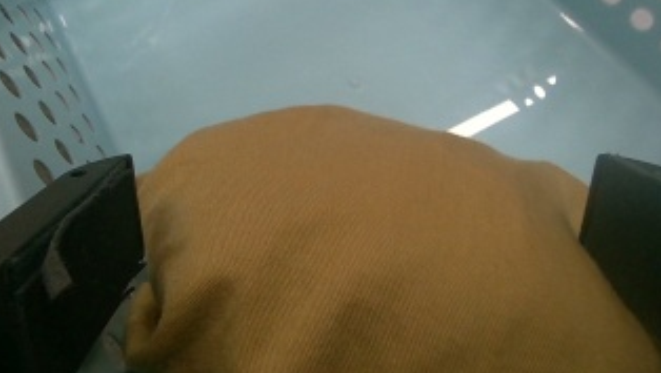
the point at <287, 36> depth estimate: 20.4 cm
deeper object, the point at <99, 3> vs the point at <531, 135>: The point at <99, 3>
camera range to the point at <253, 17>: 20.8 cm
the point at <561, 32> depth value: 19.7 cm
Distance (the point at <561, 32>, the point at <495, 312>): 15.9 cm
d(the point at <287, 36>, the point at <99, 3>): 9.6 cm
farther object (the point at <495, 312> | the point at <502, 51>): The point at <502, 51>
